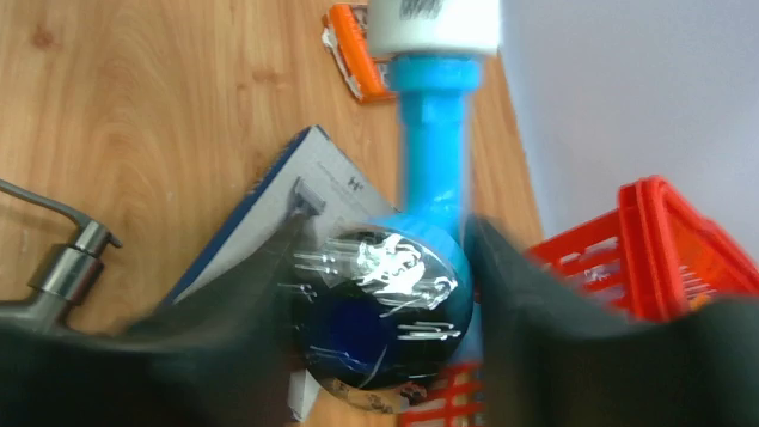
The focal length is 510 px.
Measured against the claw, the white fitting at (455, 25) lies right.
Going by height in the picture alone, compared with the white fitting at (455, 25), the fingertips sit lower.
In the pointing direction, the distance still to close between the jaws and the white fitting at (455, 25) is 1.1in.
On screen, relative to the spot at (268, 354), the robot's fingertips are higher.
